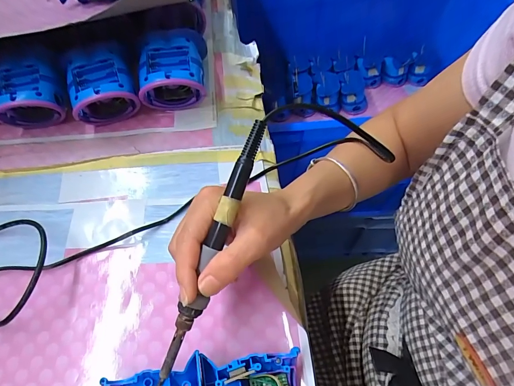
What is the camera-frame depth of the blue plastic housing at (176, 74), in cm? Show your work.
Edge pixels: (172, 29), (172, 110)
Physical size across the line of sight ≈ 10.3 cm
Apparent size = 110 − 29 = 81 px
Focal length ≈ 320 px
Distance = focal length × physical size ÷ apparent size = 320 × 10.3 ÷ 81 = 40.7 cm
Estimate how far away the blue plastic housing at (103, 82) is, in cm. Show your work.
Edge pixels: (90, 44), (111, 123)
Physical size across the line of sight ≈ 10.3 cm
Apparent size = √((111 − 90)² + (123 − 44)²) = 82 px
Distance = focal length × physical size ÷ apparent size = 320 × 10.3 ÷ 82 = 40.2 cm
